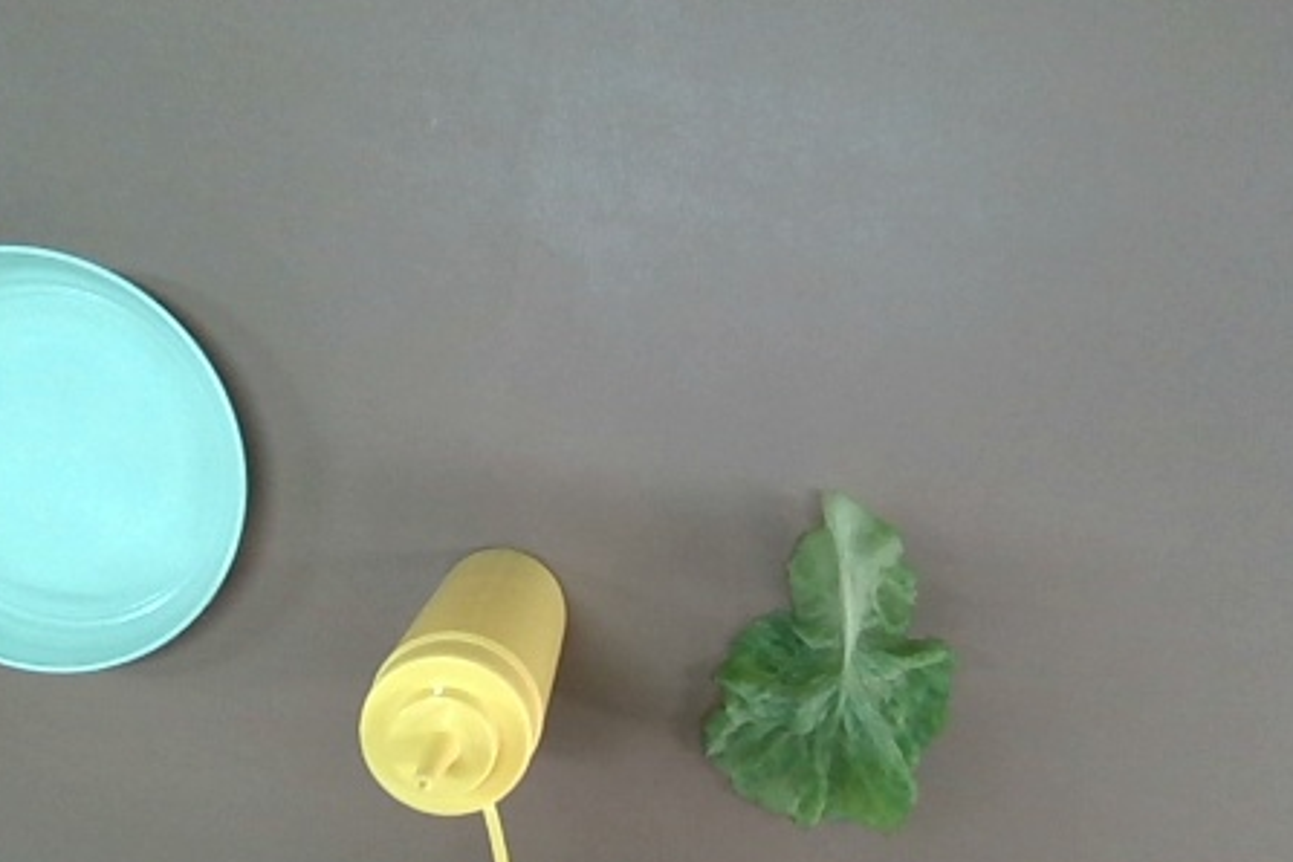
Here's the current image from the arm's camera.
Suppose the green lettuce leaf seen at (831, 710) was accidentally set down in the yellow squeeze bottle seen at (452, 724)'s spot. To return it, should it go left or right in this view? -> Right.
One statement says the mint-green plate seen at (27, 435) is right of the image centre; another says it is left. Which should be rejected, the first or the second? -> The first.
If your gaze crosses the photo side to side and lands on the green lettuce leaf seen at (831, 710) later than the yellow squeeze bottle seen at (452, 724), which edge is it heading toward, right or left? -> Right.
